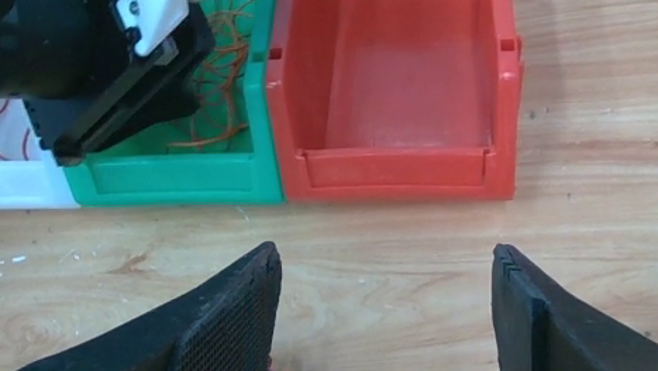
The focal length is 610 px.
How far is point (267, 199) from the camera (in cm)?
32.3
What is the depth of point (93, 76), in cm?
25.0
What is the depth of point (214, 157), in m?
0.32
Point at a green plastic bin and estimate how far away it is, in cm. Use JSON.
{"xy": [154, 171], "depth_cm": 32.3}
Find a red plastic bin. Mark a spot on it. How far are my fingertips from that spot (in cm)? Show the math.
Where the fingertips would meet: at (387, 261), depth ≈ 14.9 cm
Red plastic bin: at (393, 54), depth ≈ 38.2 cm
Forward = object depth − fingertip depth = 38.2 − 14.9 = 23.3 cm
Right of the fingertips ≈ -0.5 cm
Down from the fingertips ≈ -10.0 cm
Straight-line distance = √(forward² + right² + down²) = √(23.3² + (-0.5)² + (-10.0)²) = 25.4 cm
